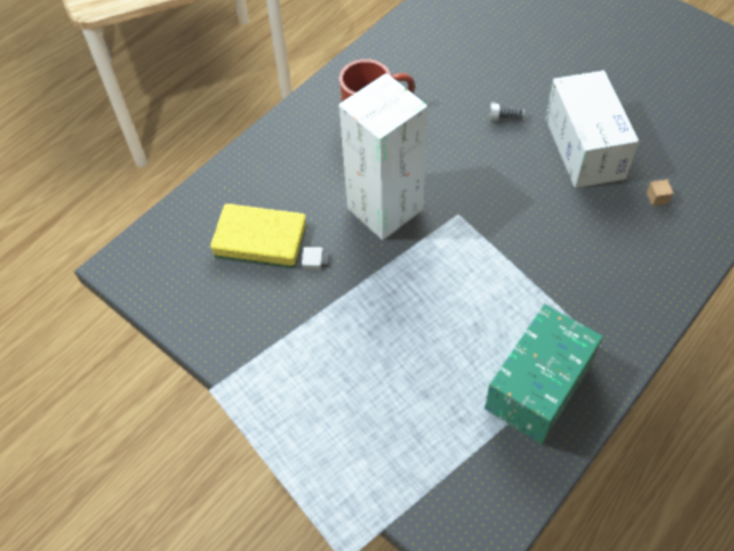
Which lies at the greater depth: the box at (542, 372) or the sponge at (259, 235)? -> The sponge.
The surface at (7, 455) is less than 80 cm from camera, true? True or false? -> False.
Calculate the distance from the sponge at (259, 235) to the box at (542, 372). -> Around 38.3 cm.
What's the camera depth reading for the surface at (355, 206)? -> Around 108.2 cm.
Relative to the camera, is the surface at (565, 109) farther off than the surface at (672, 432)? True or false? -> False.
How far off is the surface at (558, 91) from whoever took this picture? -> Around 110.4 cm.
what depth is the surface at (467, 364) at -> Around 98.5 cm.
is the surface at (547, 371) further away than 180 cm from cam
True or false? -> False.
